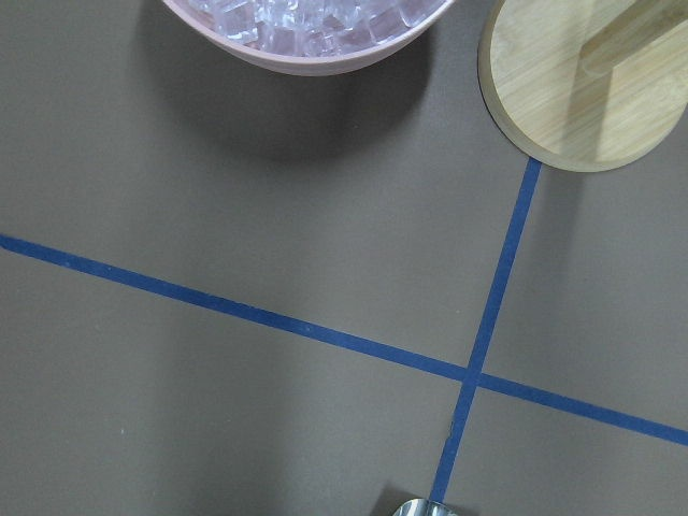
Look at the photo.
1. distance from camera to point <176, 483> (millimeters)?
340 mm
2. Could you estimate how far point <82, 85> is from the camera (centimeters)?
34.0 cm
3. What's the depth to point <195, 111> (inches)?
13.5 in
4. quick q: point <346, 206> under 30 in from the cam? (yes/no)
yes
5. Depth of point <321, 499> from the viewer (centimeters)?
34.3 cm
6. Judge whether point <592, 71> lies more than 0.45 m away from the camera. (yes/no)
no
